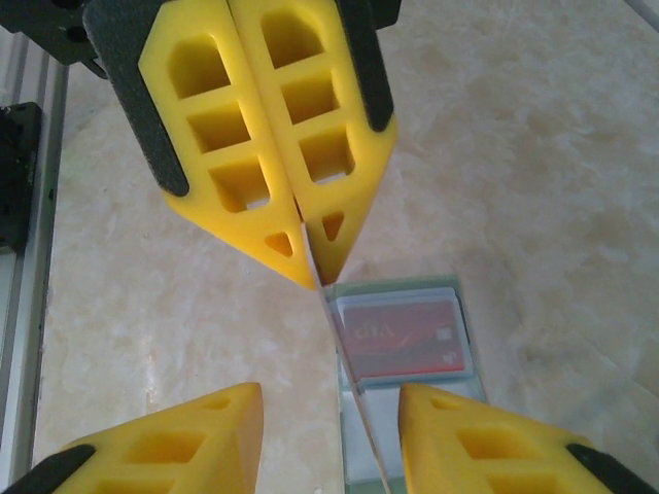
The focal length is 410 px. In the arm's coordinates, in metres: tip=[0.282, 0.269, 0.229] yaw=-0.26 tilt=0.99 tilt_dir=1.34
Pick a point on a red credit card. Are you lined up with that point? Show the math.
Red credit card: pixel (402, 338)
Going straight down, the gripper lands at: (344, 463)
Offset right in the image ≈ 0.045 m
Offset up in the image ≈ 0.083 m
Image right, in the arm's axes = (cos(yaw), sin(yaw)) = (cos(-0.26), sin(-0.26)) = (0.966, -0.257)
Image up, in the arm's axes = (-sin(yaw), cos(yaw)) = (0.257, 0.966)
Move = offset right · image right + offset up · image up = 0.045 · (0.966, -0.257) + 0.083 · (0.257, 0.966) = (0.065, 0.069) m
New position = tip + move = (0.282, 0.269) + (0.065, 0.069) = (0.347, 0.338) m
Length of the move = √(0.065² + 0.069²) = 0.095 m
Lined up (within 0.02 m)? 0.095 ≥ 0.02, so no
